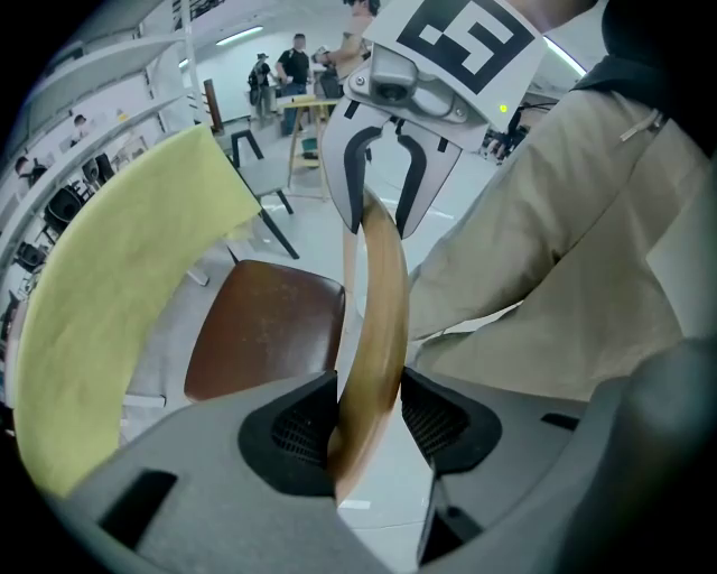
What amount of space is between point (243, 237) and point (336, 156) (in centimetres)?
56.8

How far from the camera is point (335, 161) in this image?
120mm

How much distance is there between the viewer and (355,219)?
15.3 centimetres

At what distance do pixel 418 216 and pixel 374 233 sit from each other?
0.045 metres

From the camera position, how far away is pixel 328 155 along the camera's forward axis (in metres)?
0.115

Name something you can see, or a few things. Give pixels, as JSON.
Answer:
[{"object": "rail", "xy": [380, 304]}]

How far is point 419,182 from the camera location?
0.410 ft

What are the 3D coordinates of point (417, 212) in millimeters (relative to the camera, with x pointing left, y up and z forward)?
(-47, 68, 142)

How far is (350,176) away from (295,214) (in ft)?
4.277

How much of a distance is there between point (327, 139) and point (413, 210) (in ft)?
0.304

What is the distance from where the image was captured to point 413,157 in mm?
123

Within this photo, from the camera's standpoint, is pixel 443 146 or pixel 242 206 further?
pixel 242 206

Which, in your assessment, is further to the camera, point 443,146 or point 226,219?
point 226,219

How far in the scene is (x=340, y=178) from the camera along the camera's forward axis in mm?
130

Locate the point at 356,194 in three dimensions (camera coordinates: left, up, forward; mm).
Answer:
(7, 84, 142)

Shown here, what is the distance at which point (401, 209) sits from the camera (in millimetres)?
148

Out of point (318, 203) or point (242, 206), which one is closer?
point (242, 206)

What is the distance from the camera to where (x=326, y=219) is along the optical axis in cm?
121.9
